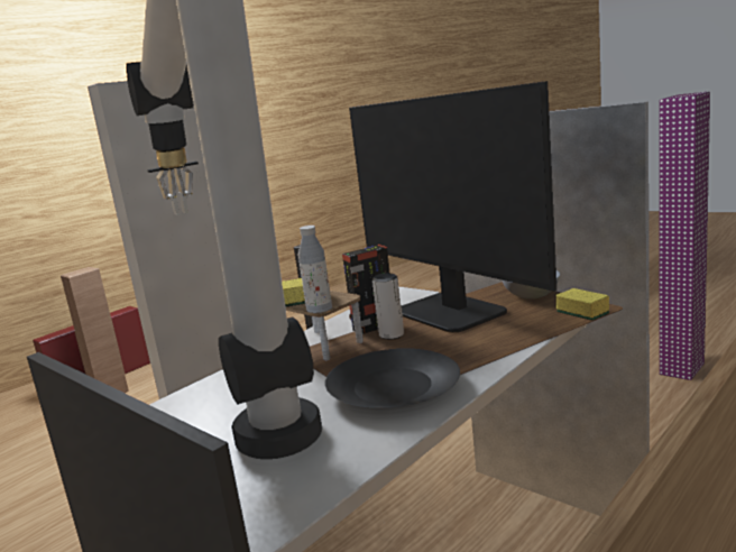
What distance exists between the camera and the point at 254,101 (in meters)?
0.81

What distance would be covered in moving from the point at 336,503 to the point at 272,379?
0.20 metres

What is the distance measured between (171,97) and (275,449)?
0.76 metres

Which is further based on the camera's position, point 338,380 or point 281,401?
point 338,380

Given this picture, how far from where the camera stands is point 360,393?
3.568 ft

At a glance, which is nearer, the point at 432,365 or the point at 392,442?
the point at 392,442

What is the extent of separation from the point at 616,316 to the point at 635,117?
1.632 ft

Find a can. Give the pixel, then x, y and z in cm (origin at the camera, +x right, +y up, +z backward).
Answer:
(388, 305), at (4.2, -6.2, -129.5)

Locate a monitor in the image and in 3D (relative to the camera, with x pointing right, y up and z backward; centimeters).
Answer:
[460,192], at (18.9, 17.2, -129.9)

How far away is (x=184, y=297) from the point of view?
225.4 centimetres

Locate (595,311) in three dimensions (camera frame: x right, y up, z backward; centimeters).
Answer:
(45.7, -7.1, -129.6)

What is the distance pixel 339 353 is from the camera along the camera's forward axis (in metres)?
1.28

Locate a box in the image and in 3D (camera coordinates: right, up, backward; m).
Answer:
(362, 281), at (-0.012, -0.011, -1.343)

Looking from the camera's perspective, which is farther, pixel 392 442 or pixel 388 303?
pixel 388 303

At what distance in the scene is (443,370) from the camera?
1116mm

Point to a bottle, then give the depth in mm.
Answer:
(313, 272), 1204 mm

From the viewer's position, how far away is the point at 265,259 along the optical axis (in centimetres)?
86.2

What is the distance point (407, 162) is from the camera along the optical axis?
55.63 inches

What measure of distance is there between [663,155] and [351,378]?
1781 mm

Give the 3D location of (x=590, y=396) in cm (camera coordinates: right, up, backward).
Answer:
(60.7, -33.0, -175.7)

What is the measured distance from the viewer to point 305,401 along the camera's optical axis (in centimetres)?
101.7
